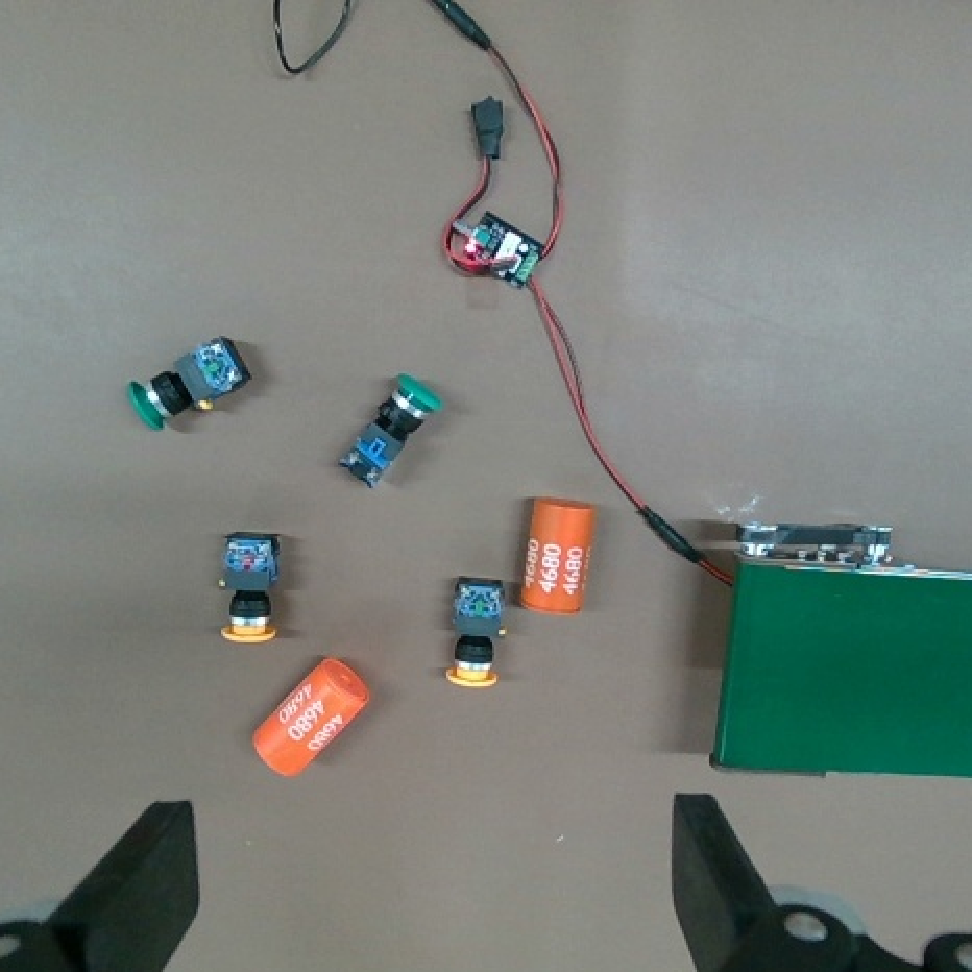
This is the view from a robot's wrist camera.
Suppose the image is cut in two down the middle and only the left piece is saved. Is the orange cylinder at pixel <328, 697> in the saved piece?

yes

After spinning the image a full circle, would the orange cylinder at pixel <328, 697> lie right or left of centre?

left

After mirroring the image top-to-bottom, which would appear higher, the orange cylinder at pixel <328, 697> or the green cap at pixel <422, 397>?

the orange cylinder

